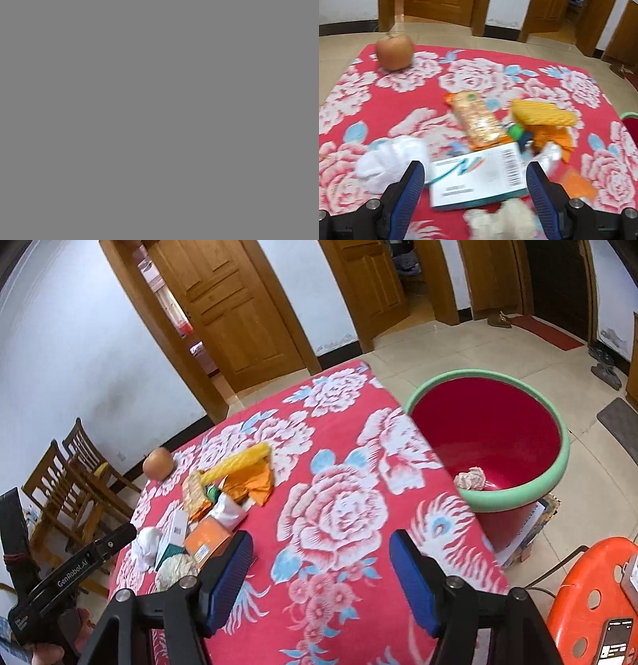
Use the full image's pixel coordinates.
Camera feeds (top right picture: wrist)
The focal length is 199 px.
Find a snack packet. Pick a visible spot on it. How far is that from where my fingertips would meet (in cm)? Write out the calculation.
Where the fingertips would meet: at (477, 165), depth ~ 13.1 cm
Snack packet: at (477, 119), depth ~ 24.7 cm
Ahead = object depth - fingertip depth = 24.7 - 13.1 = 11.6 cm
Right of the fingertips ~ 0.0 cm
Down from the fingertips ~ -2.7 cm
Distance = sqrt(ahead**2 + right**2 + down**2) = sqrt(11.6**2 + 0.0**2 + (-2.7)**2) = 11.9 cm
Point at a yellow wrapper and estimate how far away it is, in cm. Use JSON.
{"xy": [541, 116], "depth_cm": 23.4}
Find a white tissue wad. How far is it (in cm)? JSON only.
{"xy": [393, 161], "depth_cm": 16.5}
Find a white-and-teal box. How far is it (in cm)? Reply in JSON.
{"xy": [480, 177], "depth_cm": 17.2}
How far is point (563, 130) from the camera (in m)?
0.266
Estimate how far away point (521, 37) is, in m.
1.818
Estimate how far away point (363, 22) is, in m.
1.476
